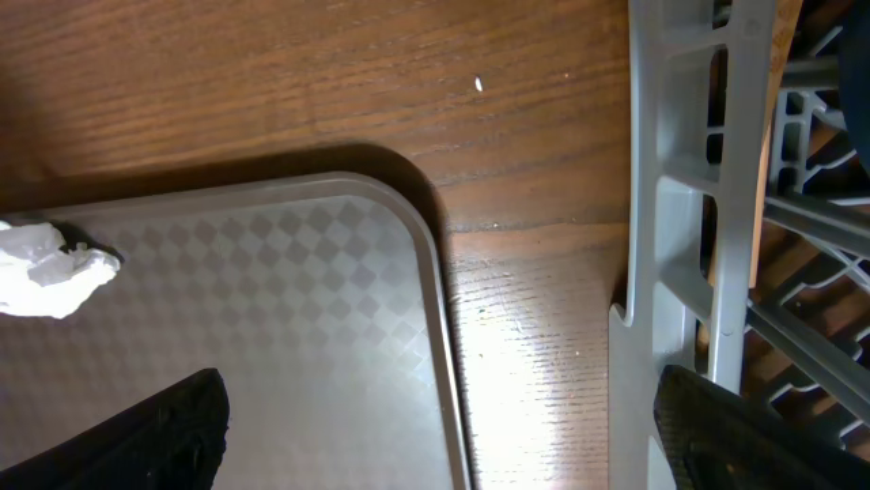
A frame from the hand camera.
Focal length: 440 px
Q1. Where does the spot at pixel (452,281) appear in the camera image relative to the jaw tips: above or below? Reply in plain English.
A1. In the camera image, the spot at pixel (452,281) is above the jaw tips.

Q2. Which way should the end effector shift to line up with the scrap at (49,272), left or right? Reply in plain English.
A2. Relative to the gripper, the scrap at (49,272) is on the left.

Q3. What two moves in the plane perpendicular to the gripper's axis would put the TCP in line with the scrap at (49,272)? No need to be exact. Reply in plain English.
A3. The alignment correction needed for the scrap at (49,272) in the gripper's own frame is 22cm left and 5cm down.

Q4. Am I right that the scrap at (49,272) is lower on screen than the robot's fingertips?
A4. No.

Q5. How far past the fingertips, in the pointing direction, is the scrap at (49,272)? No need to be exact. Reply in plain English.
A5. The remaining forward travel before the fingers are even with the scrap at (49,272) is 15cm.

